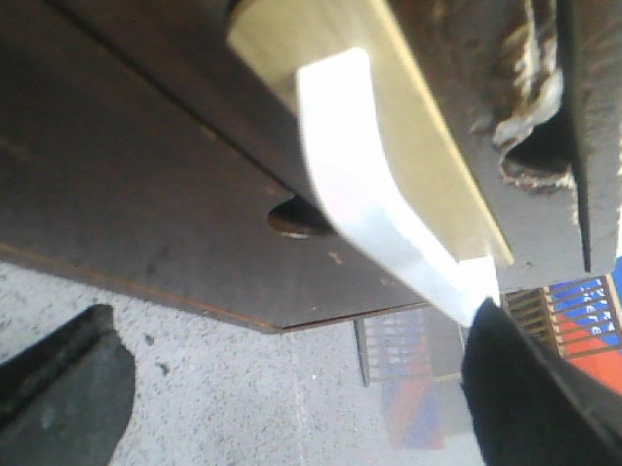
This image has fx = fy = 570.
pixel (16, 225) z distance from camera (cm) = 18.5
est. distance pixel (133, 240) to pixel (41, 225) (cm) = 3.1
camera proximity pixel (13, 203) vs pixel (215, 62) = pixel (215, 62)
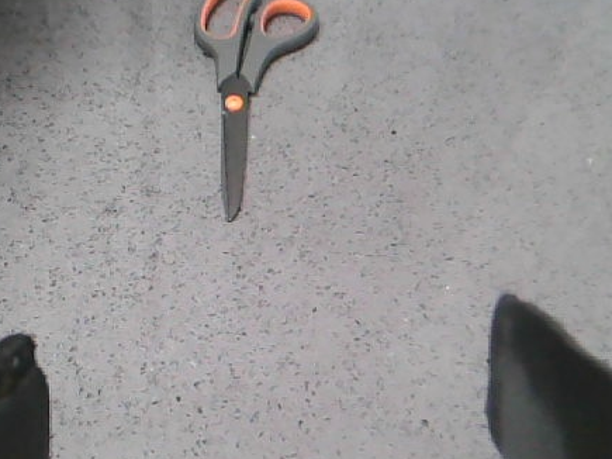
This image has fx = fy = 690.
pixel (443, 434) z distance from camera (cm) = 30.2
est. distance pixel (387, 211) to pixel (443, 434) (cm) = 11.6
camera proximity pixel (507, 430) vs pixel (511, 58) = pixel (507, 430)
